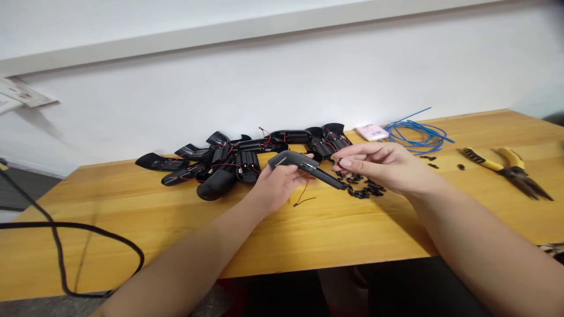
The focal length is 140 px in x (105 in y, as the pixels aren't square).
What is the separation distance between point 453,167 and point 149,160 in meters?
0.79

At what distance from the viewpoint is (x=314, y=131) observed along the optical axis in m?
0.41

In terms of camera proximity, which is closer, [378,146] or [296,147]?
[378,146]

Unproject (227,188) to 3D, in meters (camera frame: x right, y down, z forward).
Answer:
(-0.122, 0.090, 0.321)

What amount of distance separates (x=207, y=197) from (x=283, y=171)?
200mm

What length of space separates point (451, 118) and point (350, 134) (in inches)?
12.70

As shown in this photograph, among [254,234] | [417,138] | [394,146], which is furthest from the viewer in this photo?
[417,138]

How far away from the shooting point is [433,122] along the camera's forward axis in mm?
436

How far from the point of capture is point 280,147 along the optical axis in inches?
16.69

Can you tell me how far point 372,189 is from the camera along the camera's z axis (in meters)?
0.30

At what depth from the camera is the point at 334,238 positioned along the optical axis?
0.780ft

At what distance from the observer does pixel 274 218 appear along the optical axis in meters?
0.28

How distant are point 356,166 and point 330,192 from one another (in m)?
0.14

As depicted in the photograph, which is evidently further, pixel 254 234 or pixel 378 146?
pixel 254 234

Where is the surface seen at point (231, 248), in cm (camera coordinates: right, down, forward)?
(-7.6, 17.7, 21.1)

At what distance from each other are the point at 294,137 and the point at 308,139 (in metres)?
0.04

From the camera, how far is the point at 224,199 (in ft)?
1.08

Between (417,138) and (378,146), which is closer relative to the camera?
(378,146)

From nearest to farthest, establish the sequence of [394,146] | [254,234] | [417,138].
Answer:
[394,146] < [254,234] < [417,138]

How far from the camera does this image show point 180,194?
0.34 m

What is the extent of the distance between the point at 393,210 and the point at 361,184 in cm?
7.8

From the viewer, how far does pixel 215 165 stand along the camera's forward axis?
345 mm

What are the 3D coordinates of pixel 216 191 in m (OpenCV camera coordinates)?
(-0.139, 0.089, 0.298)
